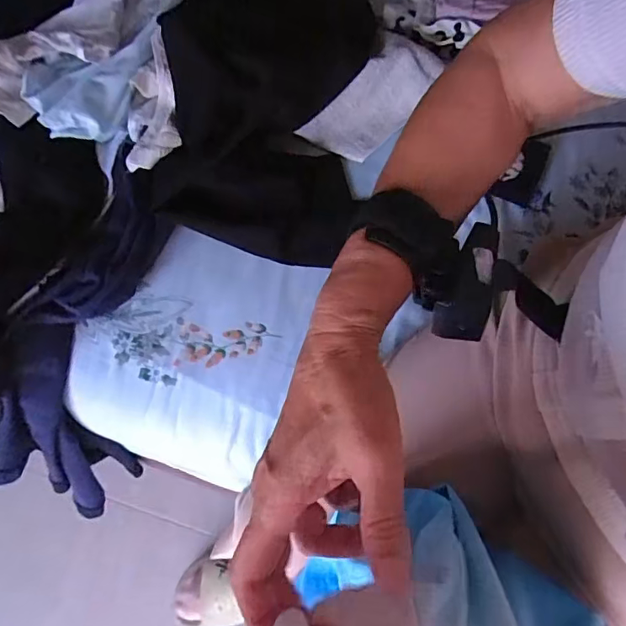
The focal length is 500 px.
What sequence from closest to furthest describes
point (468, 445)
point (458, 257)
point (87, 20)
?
point (458, 257)
point (468, 445)
point (87, 20)

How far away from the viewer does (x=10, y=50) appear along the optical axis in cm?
49.6

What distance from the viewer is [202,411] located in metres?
0.533

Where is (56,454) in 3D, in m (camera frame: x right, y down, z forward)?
(-0.276, 0.152, 0.587)

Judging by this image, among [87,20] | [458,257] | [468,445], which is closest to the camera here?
[458,257]

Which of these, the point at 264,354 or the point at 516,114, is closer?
the point at 516,114

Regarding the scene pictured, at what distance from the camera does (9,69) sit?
500mm

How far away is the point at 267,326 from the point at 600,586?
35.1 centimetres

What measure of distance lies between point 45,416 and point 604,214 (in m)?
0.646

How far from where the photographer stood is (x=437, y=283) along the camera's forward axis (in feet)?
0.921

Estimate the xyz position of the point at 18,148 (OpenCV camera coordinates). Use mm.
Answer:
(-285, -162, 503)

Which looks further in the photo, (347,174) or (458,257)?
(347,174)

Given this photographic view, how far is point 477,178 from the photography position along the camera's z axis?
0.290 metres

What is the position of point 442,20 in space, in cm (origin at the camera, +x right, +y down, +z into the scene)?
(15.5, -35.1, 56.4)

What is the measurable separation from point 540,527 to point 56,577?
866 mm

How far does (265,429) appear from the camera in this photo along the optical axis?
51.9cm

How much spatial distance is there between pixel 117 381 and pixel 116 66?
317 millimetres

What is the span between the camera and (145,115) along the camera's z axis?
0.525 meters

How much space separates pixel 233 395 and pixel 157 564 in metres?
0.564

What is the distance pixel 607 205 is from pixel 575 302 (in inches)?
11.91

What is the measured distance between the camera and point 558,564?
36.9 cm

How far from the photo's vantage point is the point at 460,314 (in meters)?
0.281
